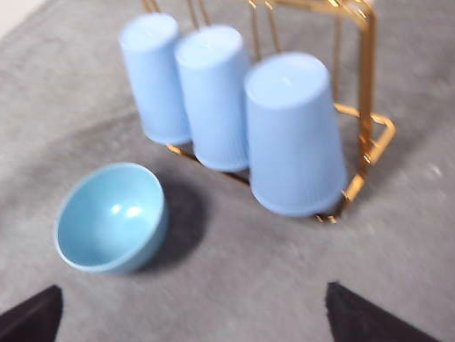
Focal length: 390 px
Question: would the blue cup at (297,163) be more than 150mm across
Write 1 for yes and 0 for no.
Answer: 0

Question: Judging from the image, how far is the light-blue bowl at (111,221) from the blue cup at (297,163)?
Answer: 227mm

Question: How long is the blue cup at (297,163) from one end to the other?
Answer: 128mm

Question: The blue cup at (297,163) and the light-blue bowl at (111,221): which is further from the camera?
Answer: The light-blue bowl

